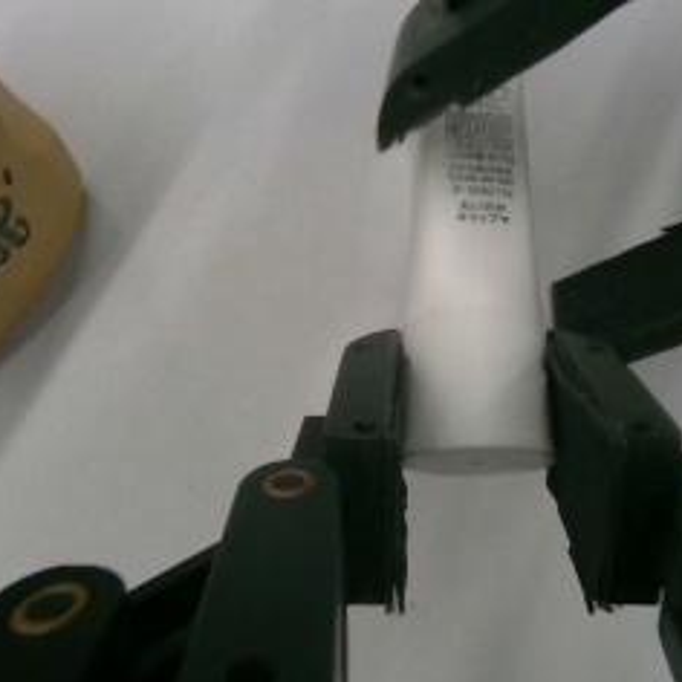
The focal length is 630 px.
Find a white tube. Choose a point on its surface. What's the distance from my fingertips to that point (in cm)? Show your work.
Where the fingertips would meet: pixel (465, 382), depth ≈ 11.2 cm
White tube: pixel (472, 322), depth ≈ 8.2 cm
Forward = object depth - fingertip depth = 8.2 - 11.2 = -3.0 cm
Right of the fingertips ≈ -0.2 cm
Down from the fingertips ≈ -1.0 cm
Total distance = √(forward² + right² + down²) = √((-3.0)² + (-0.2)² + (-1.0)²) = 3.2 cm
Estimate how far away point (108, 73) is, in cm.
18.4
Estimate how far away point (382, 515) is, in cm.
7.0
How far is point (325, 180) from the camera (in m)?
0.183
